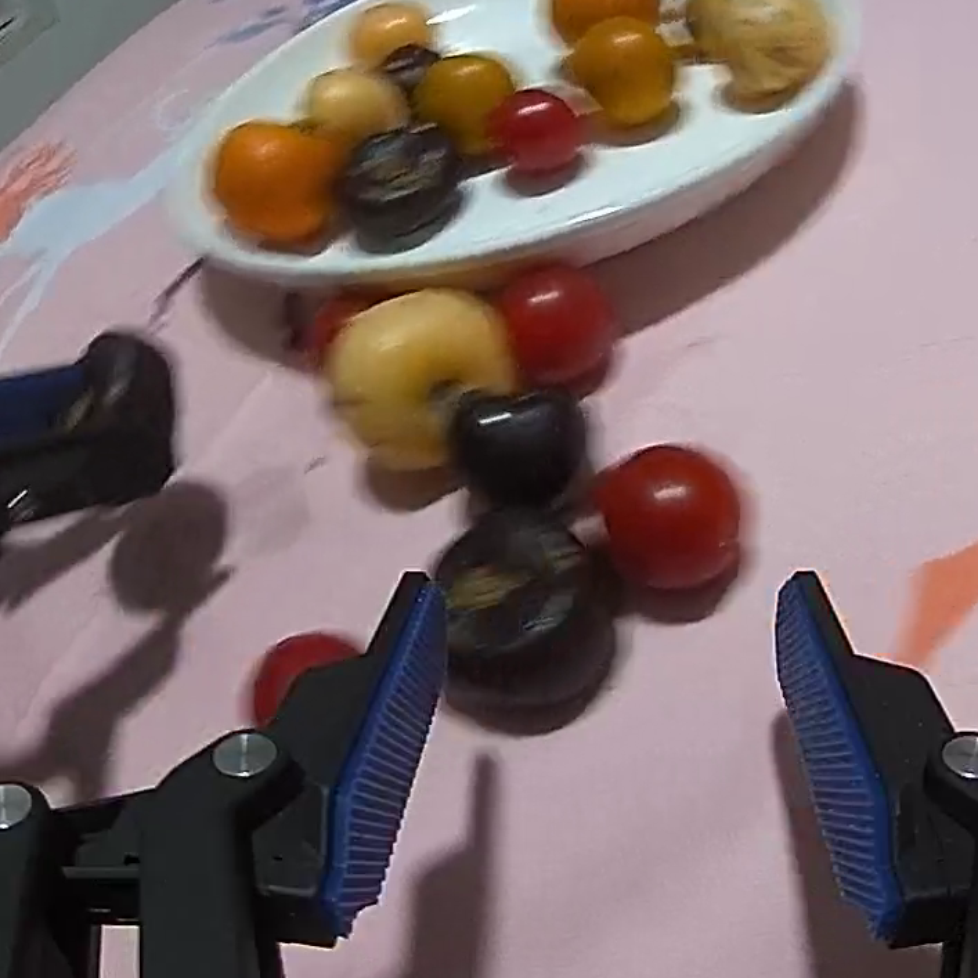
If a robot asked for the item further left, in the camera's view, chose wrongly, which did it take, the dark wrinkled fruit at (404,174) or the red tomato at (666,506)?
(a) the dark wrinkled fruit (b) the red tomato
(b) the red tomato
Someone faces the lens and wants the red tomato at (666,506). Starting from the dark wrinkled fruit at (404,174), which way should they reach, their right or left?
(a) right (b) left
(b) left
